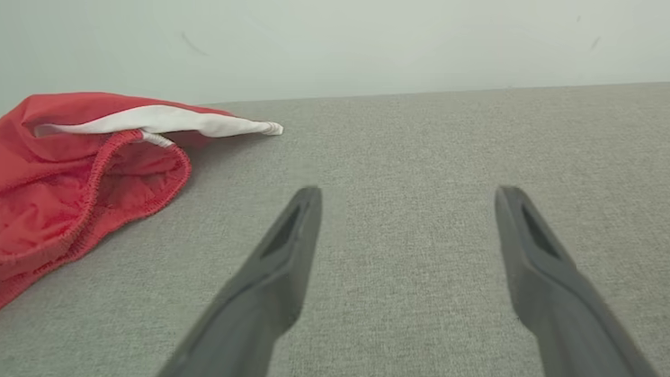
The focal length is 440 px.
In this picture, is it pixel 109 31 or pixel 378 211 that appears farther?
pixel 109 31

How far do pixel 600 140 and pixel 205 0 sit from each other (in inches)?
19.53

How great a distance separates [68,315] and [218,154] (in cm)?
15.7

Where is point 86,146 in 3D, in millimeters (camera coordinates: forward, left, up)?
(314, 162, 29)

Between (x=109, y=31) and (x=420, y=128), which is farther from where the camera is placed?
(x=109, y=31)

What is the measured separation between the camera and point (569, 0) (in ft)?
1.740

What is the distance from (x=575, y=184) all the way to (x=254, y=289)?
27.9 centimetres

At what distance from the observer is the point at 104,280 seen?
0.291 meters

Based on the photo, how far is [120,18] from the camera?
23.54 inches

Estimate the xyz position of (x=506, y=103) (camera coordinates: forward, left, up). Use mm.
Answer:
(409, -168, 83)

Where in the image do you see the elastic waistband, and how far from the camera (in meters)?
(89, 237), 0.307 meters

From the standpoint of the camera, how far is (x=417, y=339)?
8.87 inches

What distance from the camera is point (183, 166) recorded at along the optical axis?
1.120ft

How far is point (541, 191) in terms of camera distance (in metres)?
0.291

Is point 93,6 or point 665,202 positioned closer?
point 665,202

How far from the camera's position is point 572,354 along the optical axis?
6.3 cm

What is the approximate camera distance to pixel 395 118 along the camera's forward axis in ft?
1.315

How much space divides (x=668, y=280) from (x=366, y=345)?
0.171 m
